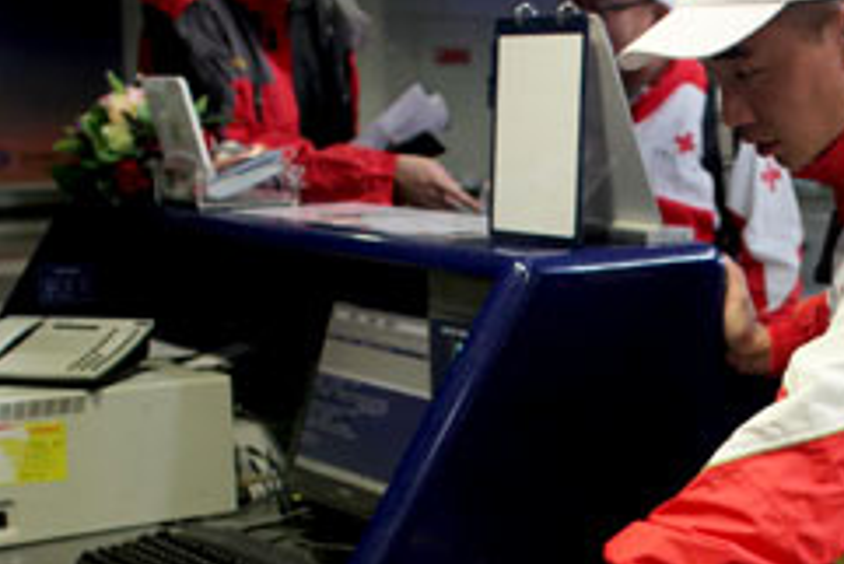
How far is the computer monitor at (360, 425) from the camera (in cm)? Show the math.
Endpoints: (392, 313), (335, 511)
Actual size ≈ 30.6 cm
Size in pixels = √((392 − 335)² + (511 − 313)²) = 206 px
Focal length ≈ 1520 px
Depth = focal length × actual size ÷ size in pixels = 1520 × 30.6 ÷ 206 = 225.8 cm
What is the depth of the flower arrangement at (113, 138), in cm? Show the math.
Endpoints: (114, 76), (113, 202)
Actual size ≈ 21.2 cm
Size in pixels = √((114 − 113)² + (202 − 76)²) = 126 px
Depth = focal length × actual size ÷ size in pixels = 1520 × 21.2 ÷ 126 = 255.7 cm
